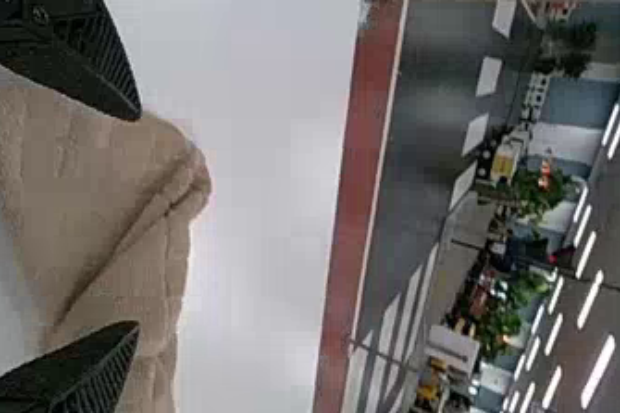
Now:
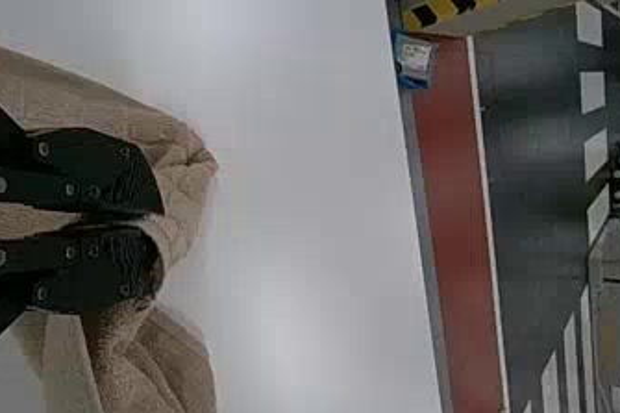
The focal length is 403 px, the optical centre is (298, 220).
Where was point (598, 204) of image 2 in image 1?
[465, 177]
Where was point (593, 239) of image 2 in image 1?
[453, 205]
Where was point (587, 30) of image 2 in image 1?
[501, 17]
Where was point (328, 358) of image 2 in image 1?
[251, 317]
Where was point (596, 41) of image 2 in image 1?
[505, 30]
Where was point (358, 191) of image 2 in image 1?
[300, 184]
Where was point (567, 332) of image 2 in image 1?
[412, 280]
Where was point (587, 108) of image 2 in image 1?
[481, 91]
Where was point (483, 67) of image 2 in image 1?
[410, 32]
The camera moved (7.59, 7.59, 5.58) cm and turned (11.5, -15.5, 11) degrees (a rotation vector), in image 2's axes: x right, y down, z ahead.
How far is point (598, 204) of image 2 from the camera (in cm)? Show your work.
In image 1: (465, 177)
Lens distortion: small
Corrected for the turn = (465, 177) rotated by (-11.5, 15.5, -11) degrees = (604, 210)
Shift in x = 604 - 598 = 6 px, too small to triangulate
Depth ≈ 622.6 cm
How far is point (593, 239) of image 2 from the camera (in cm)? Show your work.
In image 1: (453, 205)
Lens distortion: small
Corrected for the turn = (453, 205) rotated by (-11.5, 15.5, -11) degrees = (599, 244)
Shift in x = 599 - 593 = 6 px, too small to triangulate
Depth ≈ 588.9 cm
